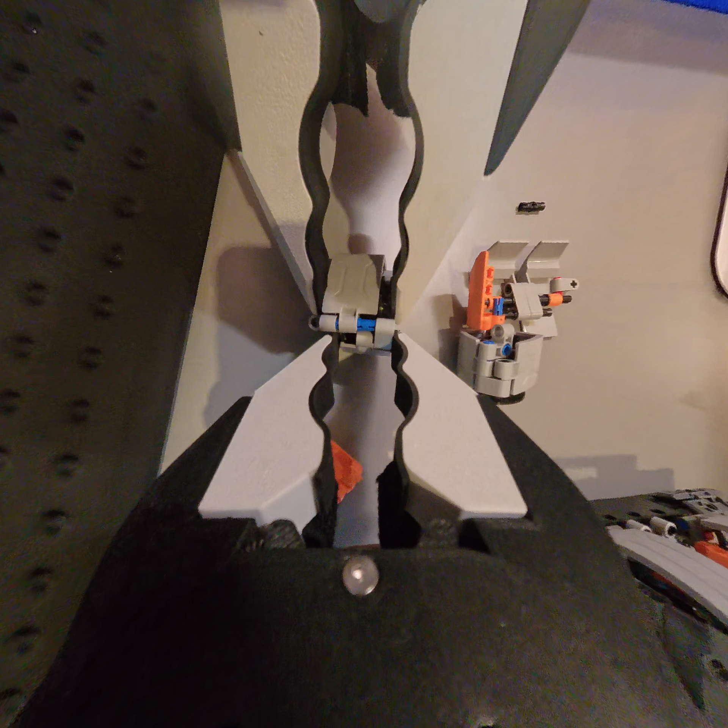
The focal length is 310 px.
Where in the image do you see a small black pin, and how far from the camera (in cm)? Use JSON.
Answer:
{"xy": [532, 205], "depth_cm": 19.0}

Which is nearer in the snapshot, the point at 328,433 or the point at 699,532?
the point at 328,433

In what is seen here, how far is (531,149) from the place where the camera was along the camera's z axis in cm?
19.7

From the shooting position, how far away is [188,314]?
0.15 metres

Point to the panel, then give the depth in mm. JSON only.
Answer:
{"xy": [350, 284], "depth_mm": 134}

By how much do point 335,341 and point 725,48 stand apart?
387 mm

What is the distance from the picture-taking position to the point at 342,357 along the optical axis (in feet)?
0.55

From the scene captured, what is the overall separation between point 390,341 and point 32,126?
0.17m

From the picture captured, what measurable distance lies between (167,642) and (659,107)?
0.37 m

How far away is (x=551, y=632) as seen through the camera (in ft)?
0.14

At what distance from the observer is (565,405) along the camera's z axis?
195mm

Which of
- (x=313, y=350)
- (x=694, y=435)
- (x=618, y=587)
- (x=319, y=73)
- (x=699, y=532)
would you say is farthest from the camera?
(x=694, y=435)

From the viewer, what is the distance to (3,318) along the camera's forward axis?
0.12 m

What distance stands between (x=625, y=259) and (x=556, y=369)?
95 millimetres

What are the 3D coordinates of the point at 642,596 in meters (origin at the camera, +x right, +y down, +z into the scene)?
(0.114, 0.095, 0.125)

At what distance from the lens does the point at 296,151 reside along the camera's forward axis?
0.297 ft

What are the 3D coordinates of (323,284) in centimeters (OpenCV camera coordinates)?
(-1.7, -3.3, 12.7)

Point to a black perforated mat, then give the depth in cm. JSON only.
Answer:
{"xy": [78, 275], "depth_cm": 12.5}

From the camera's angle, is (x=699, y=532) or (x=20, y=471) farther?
(x=699, y=532)

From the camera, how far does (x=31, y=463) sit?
119 mm
